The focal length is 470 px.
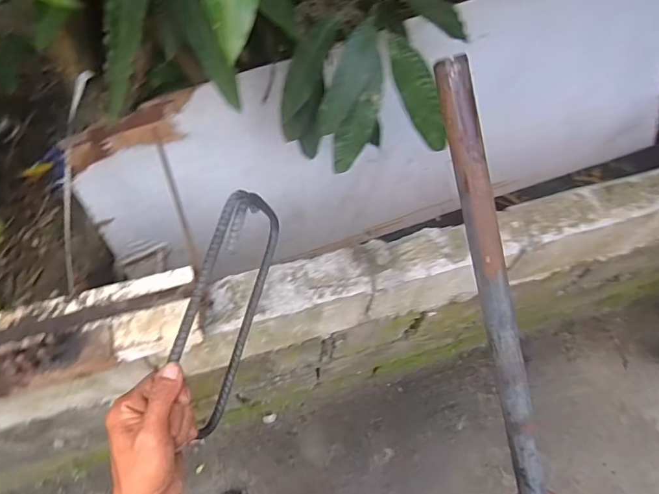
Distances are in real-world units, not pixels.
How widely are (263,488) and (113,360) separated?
88.4 cm

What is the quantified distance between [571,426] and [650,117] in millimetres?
1182

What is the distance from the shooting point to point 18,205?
243.0 centimetres

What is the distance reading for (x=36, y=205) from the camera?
245.9cm

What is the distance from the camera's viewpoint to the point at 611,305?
1565 mm

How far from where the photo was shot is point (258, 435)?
4.666ft

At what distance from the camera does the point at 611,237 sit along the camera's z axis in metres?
0.969

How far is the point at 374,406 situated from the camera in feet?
4.883

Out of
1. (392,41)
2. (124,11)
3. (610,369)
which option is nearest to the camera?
(124,11)

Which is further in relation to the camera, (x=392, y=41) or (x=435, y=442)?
(x=435, y=442)

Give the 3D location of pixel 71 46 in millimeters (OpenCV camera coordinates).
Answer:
(-515, -400, 905)

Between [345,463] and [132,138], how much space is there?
3.576 ft

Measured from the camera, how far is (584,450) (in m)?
1.473

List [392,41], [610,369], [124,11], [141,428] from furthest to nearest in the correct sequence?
1. [610,369]
2. [392,41]
3. [124,11]
4. [141,428]

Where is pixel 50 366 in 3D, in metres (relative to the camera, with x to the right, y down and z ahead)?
(-0.405, 0.174, 0.658)

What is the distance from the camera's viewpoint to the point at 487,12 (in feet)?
5.938

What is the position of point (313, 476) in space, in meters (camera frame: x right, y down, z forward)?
(-0.050, 0.686, 1.397)

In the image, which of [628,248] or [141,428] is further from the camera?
[628,248]

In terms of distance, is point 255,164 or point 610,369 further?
point 610,369

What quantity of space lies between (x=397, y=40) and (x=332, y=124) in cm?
19.6

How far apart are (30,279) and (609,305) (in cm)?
217.6

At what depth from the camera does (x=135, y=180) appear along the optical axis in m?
1.144

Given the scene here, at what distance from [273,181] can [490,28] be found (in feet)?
3.621
